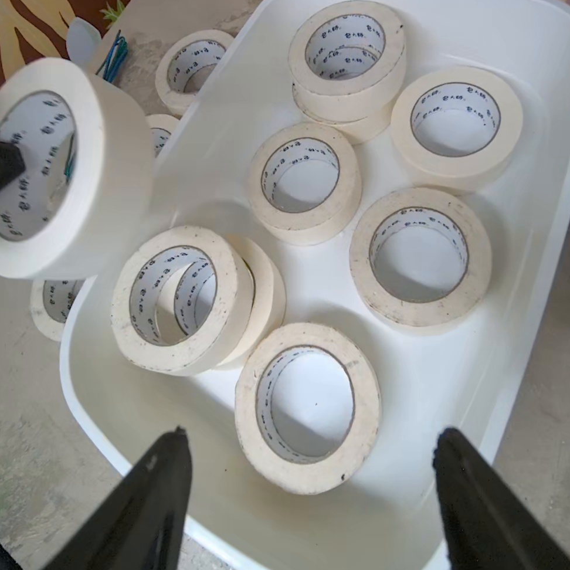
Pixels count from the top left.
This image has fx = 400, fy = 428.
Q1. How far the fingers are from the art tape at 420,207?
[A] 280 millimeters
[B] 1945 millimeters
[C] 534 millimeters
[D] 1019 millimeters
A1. A

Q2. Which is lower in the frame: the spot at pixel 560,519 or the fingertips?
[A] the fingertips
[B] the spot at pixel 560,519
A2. B

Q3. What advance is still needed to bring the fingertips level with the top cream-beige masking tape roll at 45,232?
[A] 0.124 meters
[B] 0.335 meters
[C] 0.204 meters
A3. A

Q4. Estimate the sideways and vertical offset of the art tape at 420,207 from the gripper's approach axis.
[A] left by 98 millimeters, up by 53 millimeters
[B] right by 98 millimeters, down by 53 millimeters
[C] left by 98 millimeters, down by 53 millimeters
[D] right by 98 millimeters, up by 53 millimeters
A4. B

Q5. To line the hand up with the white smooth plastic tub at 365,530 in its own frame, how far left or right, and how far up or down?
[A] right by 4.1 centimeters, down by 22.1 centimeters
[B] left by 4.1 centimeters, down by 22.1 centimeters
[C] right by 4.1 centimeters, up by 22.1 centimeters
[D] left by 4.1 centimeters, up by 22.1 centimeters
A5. A

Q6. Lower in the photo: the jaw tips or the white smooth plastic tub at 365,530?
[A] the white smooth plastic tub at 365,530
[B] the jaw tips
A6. A

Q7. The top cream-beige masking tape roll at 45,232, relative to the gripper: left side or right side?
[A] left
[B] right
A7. A

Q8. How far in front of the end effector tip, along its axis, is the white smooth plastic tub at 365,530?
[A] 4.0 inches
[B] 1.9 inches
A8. A

